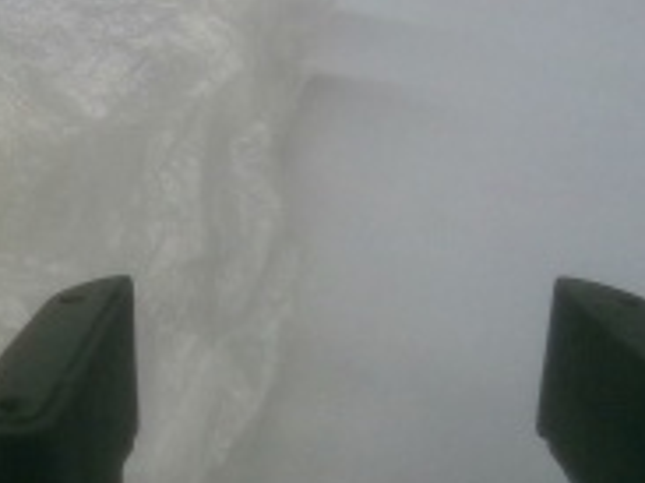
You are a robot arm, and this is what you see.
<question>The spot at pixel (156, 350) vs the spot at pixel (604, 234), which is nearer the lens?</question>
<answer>The spot at pixel (156, 350)</answer>
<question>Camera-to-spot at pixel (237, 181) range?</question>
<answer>Approximately 234 mm</answer>
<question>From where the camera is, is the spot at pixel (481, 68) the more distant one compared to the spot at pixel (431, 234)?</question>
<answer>Yes</answer>
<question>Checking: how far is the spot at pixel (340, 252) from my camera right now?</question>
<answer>Approximately 233 mm</answer>
